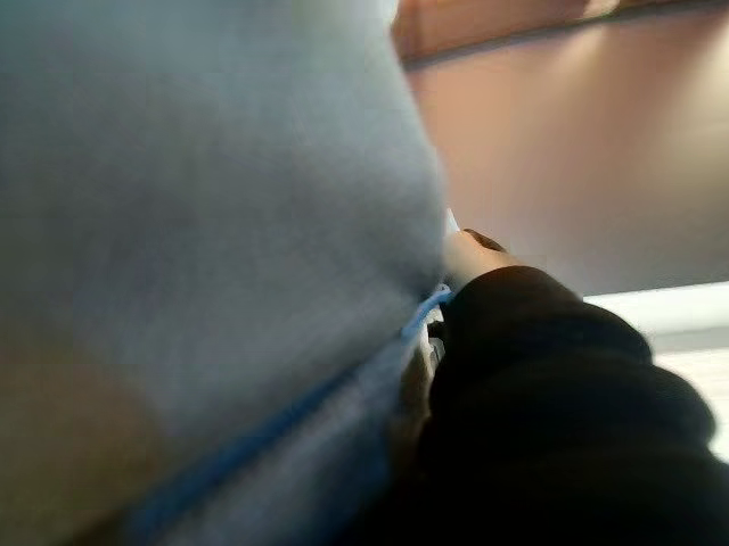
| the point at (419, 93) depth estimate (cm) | 89.6 |
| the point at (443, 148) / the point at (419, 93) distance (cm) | 16.7 |
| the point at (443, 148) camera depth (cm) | 85.6 |
